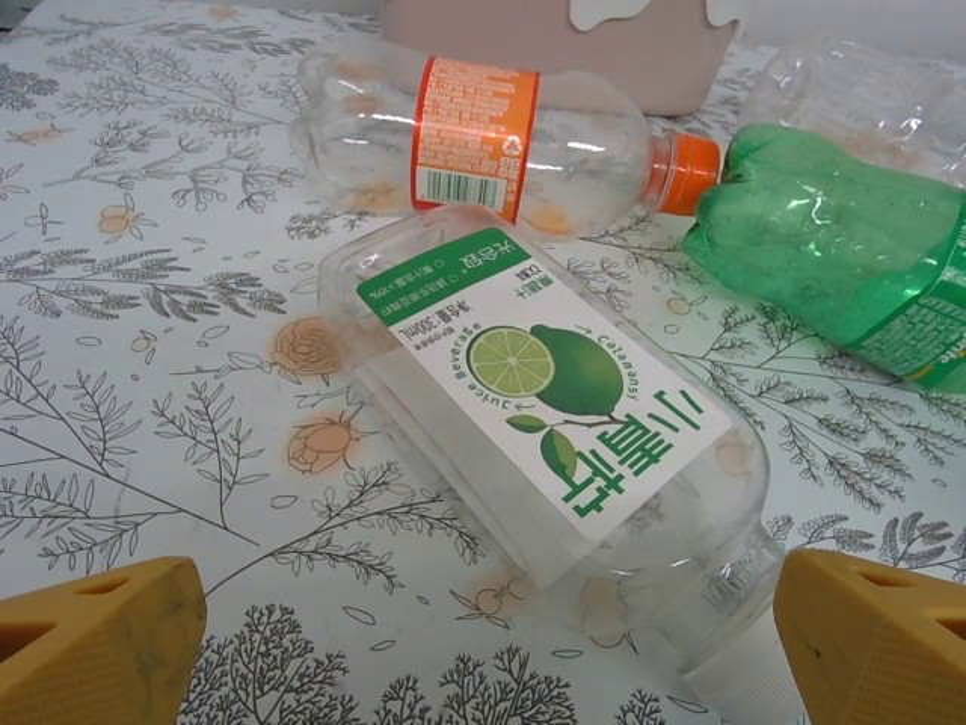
If a push sent the green bottle near <844, 242> sliding away from the orange-label bottle near <483, 136>, which direction would it head from the camera's viewpoint, right or left? -> right
If a pointer moved straight across the picture from right to left, would it pass the orange-label bottle near <483, 136> before the green bottle near <844, 242>? -> no
